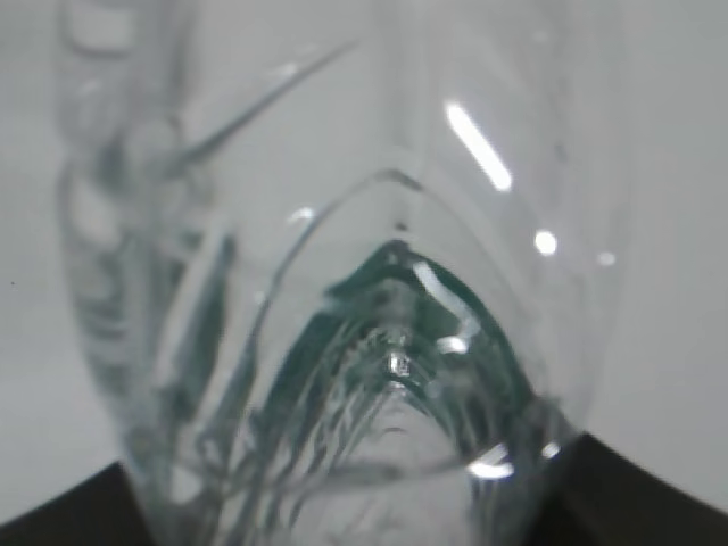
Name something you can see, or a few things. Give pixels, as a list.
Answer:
- bottle [375, 319]

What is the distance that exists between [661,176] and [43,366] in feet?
1.242

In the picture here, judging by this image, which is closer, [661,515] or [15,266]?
[661,515]

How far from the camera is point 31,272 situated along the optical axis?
0.785ft

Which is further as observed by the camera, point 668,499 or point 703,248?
point 703,248

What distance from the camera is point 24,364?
24.8 centimetres

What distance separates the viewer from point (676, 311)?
37.8 centimetres

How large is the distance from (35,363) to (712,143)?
41.6 centimetres

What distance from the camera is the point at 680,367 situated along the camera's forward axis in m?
0.375

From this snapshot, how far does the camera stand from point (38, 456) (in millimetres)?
268

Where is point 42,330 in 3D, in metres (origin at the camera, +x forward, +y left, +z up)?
(0.253, 0.146, -0.035)

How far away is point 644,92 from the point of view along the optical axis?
0.367m

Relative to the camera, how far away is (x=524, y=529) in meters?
0.079

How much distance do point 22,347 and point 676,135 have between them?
39.6cm

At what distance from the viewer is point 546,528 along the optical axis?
0.227 feet

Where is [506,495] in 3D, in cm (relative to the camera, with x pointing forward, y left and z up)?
(8.9, -2.2, -3.9)

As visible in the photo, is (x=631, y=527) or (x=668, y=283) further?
(x=668, y=283)

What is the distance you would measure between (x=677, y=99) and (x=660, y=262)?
108 millimetres
